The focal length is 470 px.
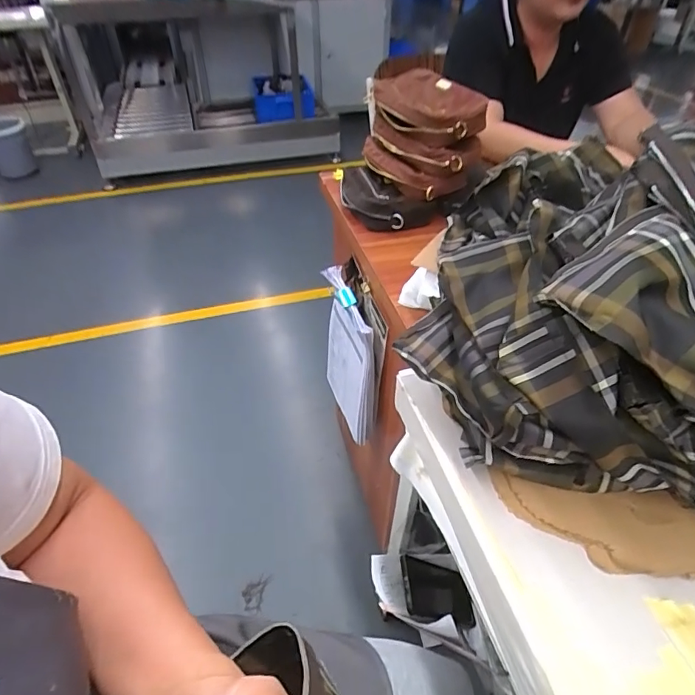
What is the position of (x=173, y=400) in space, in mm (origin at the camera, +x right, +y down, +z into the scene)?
(-589, 178, 1587)

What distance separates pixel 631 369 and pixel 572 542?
161 mm

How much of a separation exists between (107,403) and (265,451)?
22.12 inches

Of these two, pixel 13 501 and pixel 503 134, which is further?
pixel 503 134

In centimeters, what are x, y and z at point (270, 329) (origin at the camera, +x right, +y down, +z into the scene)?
(-28.7, -6.7, 174.9)

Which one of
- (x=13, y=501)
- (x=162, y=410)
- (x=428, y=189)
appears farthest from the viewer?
(x=162, y=410)

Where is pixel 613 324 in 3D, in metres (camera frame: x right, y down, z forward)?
(0.180, -0.015, 0.319)

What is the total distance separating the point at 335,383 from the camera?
3.378 feet

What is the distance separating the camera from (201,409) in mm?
1569

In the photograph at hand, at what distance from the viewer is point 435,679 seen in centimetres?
54.0

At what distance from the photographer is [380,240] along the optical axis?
2.564ft

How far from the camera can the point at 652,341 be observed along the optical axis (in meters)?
0.318

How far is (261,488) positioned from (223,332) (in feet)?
1.972

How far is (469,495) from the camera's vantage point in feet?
1.491

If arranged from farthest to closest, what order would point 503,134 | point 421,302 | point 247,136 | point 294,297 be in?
point 247,136
point 294,297
point 503,134
point 421,302

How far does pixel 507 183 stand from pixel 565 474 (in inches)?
12.97

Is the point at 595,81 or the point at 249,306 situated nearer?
the point at 595,81

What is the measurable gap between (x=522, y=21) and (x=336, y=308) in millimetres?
636

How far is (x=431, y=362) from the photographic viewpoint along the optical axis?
463mm

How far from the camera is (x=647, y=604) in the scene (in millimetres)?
372

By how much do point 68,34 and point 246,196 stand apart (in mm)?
1082

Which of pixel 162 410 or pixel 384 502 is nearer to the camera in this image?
pixel 384 502

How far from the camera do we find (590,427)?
0.361 metres
